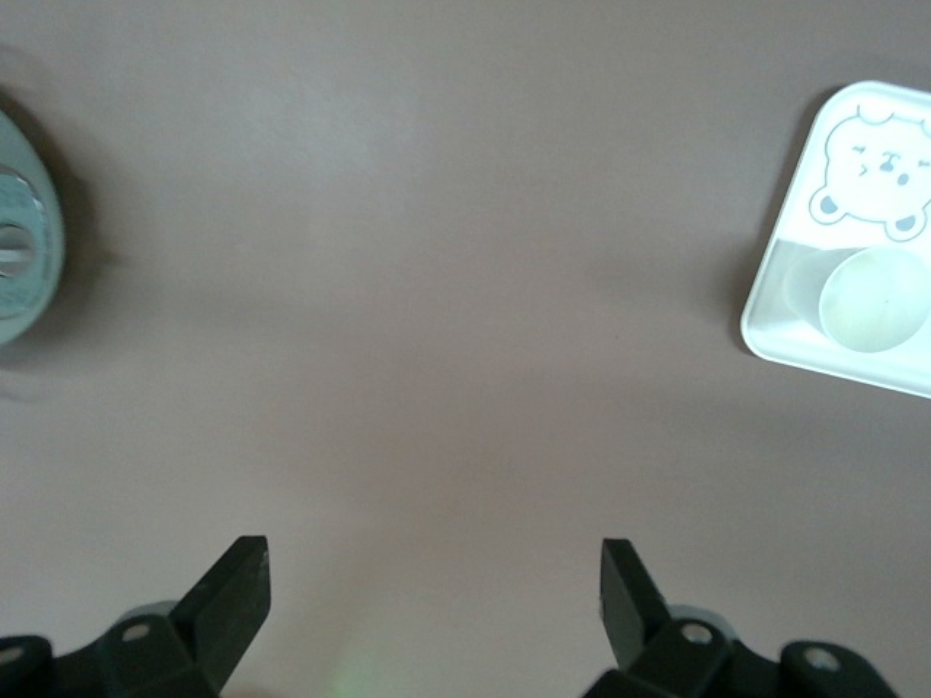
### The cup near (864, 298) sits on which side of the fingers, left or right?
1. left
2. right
2. right

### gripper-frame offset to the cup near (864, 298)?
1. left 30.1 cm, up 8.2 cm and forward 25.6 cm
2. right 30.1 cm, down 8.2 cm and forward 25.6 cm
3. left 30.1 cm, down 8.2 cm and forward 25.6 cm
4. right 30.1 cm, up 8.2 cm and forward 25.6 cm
4. right 30.1 cm, up 8.2 cm and forward 25.6 cm

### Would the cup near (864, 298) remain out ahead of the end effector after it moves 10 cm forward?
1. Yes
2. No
1. Yes

